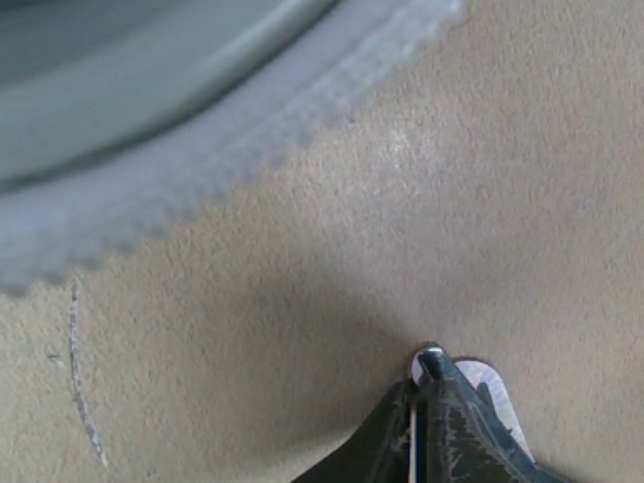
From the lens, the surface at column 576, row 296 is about 153 millimetres away.
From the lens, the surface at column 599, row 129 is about 139 millimetres away.
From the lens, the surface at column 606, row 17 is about 130 millimetres away.
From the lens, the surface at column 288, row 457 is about 148 millimetres away.
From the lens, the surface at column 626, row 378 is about 167 millimetres away.
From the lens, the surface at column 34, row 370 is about 128 millimetres away.
